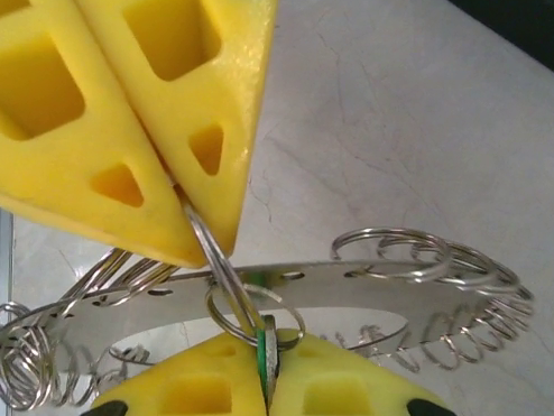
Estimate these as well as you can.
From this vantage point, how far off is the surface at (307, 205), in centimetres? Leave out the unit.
26.1

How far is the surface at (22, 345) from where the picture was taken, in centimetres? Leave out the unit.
12.0

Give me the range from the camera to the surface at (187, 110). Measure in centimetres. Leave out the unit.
5.6

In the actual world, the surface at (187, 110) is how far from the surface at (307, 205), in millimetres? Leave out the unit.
207

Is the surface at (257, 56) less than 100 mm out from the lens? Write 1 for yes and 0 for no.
1

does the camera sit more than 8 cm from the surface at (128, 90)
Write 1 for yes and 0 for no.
0

